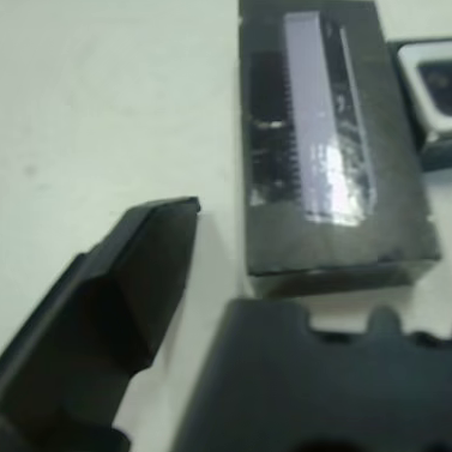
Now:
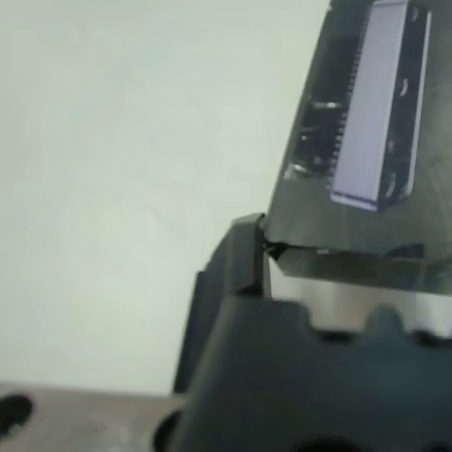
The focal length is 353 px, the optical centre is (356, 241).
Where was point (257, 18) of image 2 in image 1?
out of view
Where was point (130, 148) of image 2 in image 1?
out of view
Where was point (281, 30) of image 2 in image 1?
out of view
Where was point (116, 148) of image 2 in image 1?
out of view
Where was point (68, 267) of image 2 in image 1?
out of view
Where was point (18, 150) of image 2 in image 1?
out of view
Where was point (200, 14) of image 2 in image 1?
out of view
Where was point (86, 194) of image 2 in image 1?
out of view
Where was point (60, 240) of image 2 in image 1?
out of view
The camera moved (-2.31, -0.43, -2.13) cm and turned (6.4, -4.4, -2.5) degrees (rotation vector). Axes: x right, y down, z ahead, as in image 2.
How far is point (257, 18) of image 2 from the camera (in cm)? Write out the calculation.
Same point in image 1: out of view, so can't triangulate
Estimated depth ≈ 21.6 cm
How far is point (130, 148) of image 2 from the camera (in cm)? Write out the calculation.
Same point in image 1: out of view, so can't triangulate
Estimated depth ≈ 16.0 cm
